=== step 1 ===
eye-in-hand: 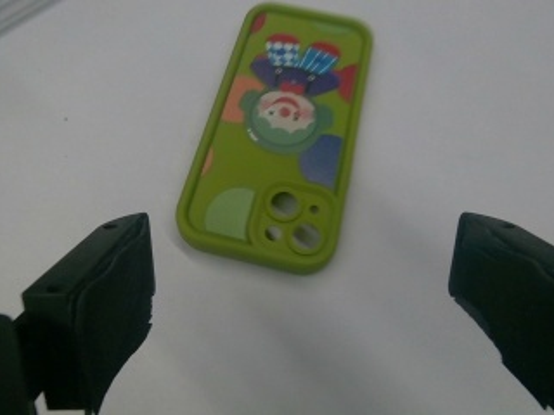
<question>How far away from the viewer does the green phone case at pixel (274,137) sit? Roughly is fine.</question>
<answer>around 18 cm</answer>
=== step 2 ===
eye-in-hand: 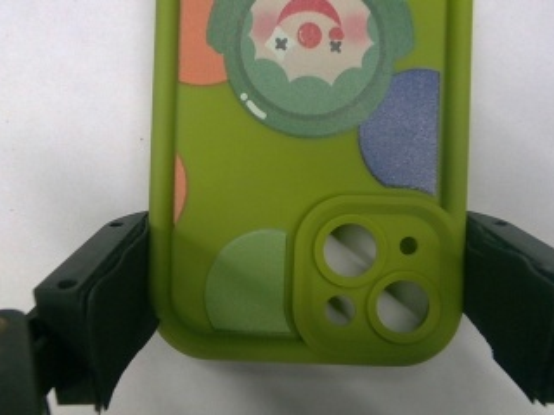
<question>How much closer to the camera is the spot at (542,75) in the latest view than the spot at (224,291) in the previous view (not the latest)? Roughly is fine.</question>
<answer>7 cm</answer>
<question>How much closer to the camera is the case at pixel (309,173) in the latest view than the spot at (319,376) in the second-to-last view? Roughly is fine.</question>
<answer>8 cm</answer>
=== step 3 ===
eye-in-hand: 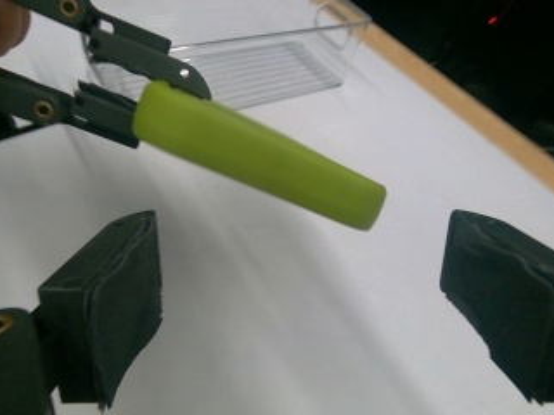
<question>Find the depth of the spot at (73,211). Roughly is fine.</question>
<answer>around 25 cm</answer>
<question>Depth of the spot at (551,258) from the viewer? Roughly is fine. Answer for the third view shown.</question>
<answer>around 7 cm</answer>
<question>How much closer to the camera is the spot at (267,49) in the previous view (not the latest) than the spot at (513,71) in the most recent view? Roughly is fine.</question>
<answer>144 cm</answer>
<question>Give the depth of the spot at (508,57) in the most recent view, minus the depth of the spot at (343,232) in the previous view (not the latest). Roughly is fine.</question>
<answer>148 cm</answer>
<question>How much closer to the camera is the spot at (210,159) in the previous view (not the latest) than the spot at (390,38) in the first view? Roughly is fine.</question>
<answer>14 cm</answer>
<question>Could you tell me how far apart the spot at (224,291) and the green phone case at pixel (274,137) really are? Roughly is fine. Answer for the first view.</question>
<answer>around 8 cm</answer>
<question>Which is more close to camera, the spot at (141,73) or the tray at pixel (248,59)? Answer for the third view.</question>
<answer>the spot at (141,73)</answer>
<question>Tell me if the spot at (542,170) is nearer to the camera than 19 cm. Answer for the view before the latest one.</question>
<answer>yes</answer>
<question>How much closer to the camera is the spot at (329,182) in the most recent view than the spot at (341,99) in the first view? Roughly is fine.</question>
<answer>10 cm</answer>
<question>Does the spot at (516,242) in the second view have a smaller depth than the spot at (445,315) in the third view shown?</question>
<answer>yes</answer>
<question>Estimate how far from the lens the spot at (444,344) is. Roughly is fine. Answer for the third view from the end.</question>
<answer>around 16 cm</answer>
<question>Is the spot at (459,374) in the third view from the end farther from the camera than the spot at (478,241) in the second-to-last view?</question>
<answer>yes</answer>
